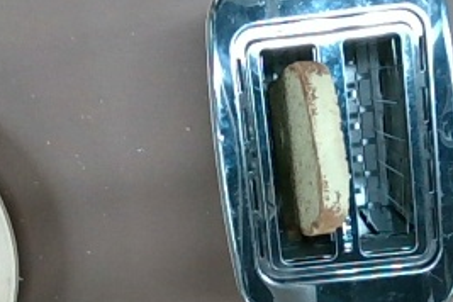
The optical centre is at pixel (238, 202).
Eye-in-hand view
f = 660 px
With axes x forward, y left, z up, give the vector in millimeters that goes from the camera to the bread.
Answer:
(395, -46, 16)
